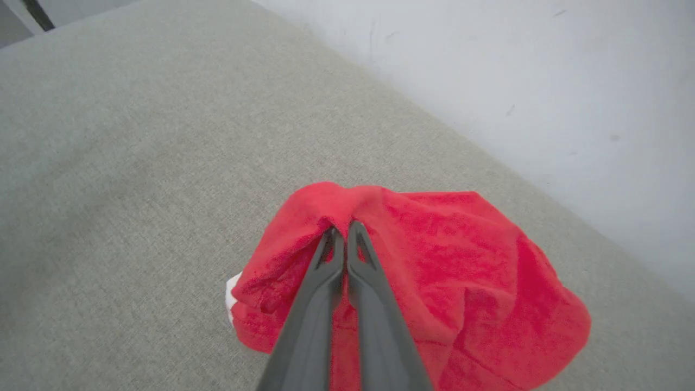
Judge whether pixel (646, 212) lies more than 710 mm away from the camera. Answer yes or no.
No.
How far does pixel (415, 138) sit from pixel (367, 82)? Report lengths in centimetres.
11 cm.
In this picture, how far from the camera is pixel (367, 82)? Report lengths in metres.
0.36 m.
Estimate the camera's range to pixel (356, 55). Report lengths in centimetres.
51 cm.
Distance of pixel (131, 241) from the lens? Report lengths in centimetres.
19 cm.
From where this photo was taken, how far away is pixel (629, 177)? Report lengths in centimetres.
35 cm.
